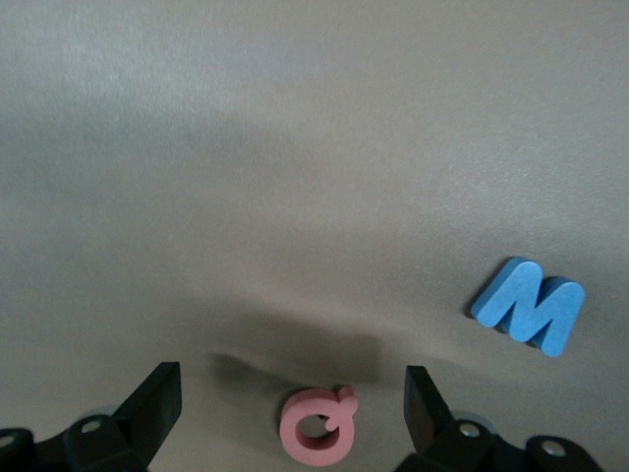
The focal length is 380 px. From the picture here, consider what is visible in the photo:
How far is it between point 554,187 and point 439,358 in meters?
0.083

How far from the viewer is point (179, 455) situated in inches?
6.74

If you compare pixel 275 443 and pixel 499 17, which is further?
pixel 275 443

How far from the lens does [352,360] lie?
16.2 cm

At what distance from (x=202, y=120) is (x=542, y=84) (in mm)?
130

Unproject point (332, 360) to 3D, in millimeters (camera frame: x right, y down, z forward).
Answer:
(6, 51, 162)

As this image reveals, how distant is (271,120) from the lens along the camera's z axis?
14.6 centimetres

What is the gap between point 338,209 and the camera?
15.1 centimetres

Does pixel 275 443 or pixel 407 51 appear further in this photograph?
pixel 275 443

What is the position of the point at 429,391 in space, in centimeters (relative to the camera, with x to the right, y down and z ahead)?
(3.8, 5.1, 12.7)

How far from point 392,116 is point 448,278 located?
0.068 meters

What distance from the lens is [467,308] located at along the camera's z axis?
0.157 metres

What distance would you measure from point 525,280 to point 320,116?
10.1 cm

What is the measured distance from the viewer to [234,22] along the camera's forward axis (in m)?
0.141

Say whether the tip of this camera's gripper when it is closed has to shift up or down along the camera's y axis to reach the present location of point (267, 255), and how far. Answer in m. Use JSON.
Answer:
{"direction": "up", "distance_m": 0.056}

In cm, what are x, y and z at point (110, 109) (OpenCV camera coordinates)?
(-8.1, -5.1, 14.7)

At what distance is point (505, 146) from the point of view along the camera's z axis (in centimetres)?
14.6

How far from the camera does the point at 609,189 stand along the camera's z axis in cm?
14.8

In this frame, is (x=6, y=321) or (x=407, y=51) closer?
(x=407, y=51)

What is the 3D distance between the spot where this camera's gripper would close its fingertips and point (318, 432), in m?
0.026

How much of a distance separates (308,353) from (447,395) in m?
0.063

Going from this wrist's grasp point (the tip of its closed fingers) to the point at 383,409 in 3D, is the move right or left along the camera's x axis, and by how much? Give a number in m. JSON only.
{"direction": "right", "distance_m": 0.039}

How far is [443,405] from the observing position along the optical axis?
11.9 centimetres

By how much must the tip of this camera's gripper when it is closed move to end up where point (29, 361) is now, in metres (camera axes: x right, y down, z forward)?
(-0.115, -0.009, 0.001)

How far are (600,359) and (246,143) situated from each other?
0.564ft
